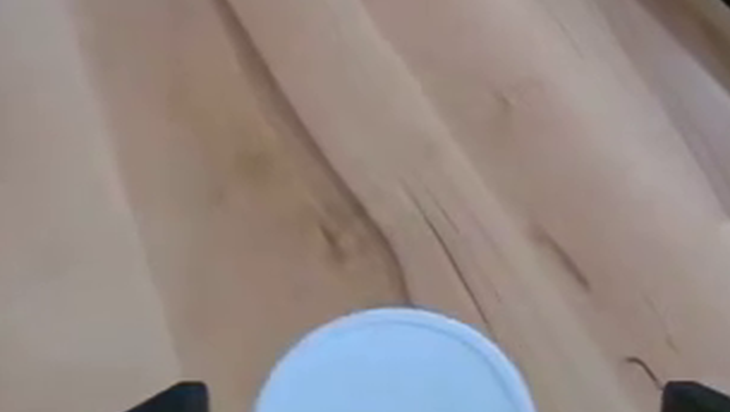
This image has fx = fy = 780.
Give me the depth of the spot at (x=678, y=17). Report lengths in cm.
roughly 23.9 cm
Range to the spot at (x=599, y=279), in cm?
roughly 18.4 cm
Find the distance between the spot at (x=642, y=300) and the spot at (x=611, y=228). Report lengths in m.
roughly 0.022 m
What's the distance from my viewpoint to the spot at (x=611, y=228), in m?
roughly 0.193 m
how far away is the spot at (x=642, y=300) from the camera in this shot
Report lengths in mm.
roughly 179 mm
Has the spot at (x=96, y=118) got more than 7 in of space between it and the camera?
yes
